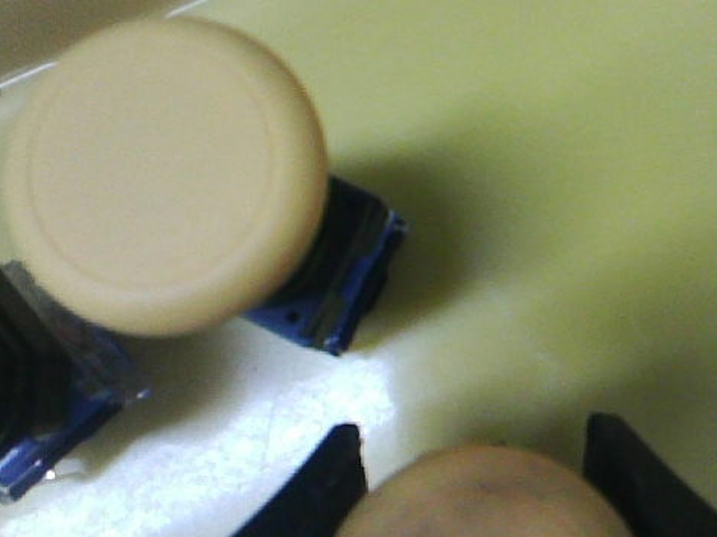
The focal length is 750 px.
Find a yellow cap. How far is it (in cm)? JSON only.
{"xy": [166, 171], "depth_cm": 8.7}
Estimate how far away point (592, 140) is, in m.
0.165
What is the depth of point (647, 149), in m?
0.164
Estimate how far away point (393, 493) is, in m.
0.087
